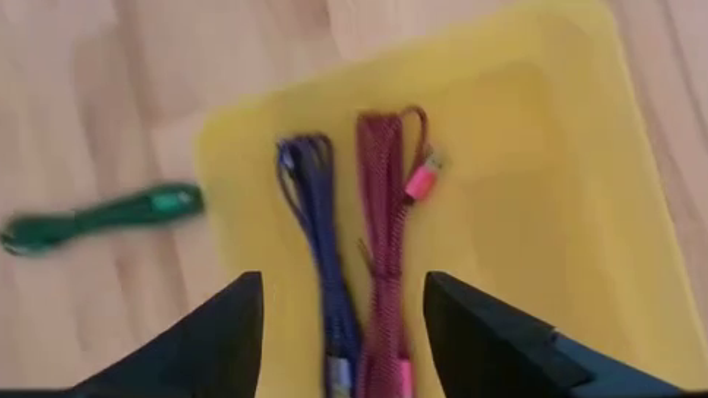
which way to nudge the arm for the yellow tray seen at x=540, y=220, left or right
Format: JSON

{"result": "right"}

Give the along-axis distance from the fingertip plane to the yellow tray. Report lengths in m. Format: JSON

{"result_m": 0.133}

